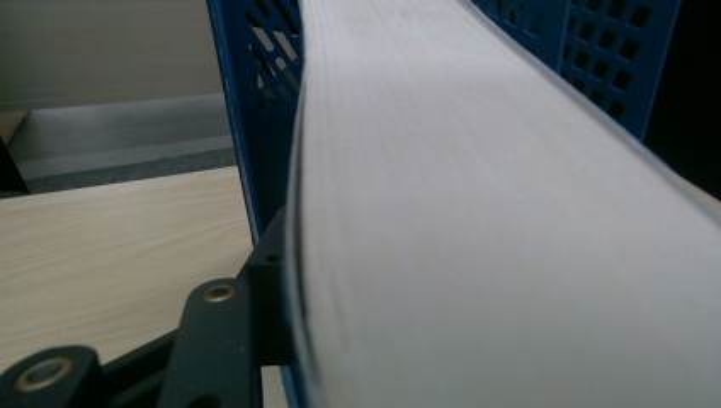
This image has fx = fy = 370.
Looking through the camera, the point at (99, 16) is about 120 centimeters away.
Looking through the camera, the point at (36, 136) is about 155 centimeters away.
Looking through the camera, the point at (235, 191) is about 40 centimeters away.
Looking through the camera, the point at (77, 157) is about 152 centimeters away.
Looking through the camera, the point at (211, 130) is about 171 centimeters away.
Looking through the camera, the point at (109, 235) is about 34 centimeters away.
